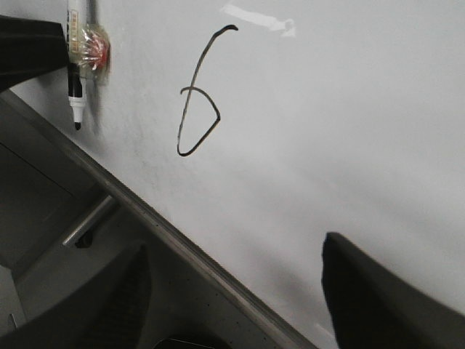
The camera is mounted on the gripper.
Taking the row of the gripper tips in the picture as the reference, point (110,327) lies below it.
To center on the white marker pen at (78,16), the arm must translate left.
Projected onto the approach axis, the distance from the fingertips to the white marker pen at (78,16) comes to 8.7 inches.
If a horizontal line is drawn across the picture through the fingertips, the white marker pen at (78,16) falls above it.
